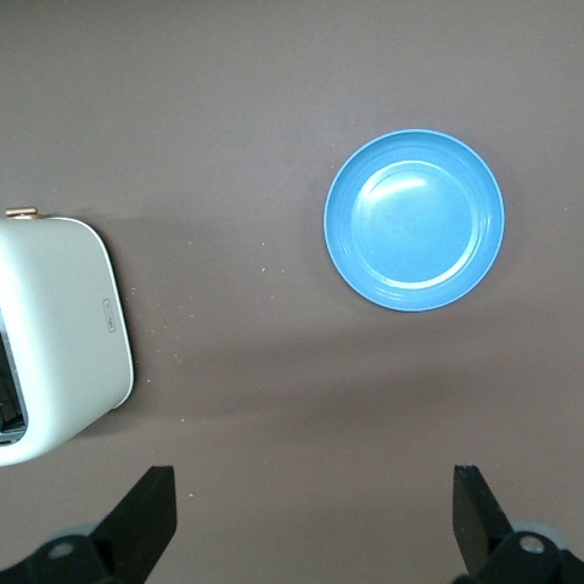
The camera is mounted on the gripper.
In the frame, the blue plate located at [413, 219] relative to the toaster is on the right.
best vertical move in the frame to get away from the blue plate located at [413, 219]: down
Vertical direction in the photo, the toaster to the blue plate located at [413, 219]: up.
